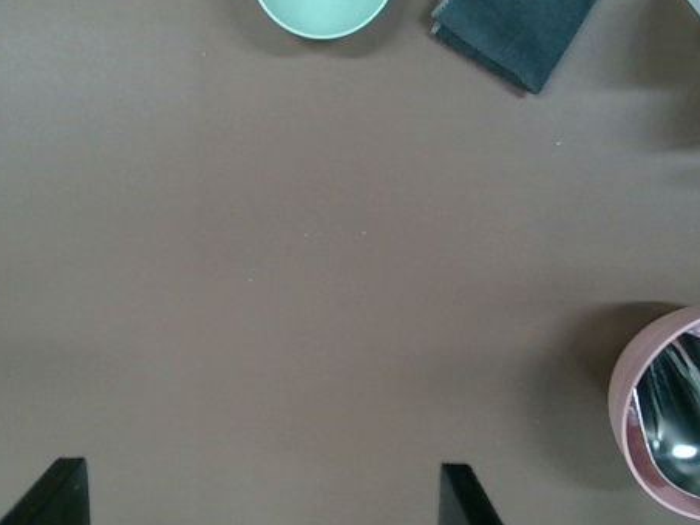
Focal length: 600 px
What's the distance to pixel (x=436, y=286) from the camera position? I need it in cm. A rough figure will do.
about 59 centimetres
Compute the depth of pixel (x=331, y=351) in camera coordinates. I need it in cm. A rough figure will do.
about 59 centimetres
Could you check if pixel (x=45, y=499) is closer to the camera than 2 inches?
no
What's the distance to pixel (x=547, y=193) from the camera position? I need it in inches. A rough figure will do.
about 23 inches
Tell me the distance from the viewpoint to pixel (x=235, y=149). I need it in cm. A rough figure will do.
about 55 centimetres
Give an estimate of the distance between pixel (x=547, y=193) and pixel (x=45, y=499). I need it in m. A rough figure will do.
about 0.53 metres
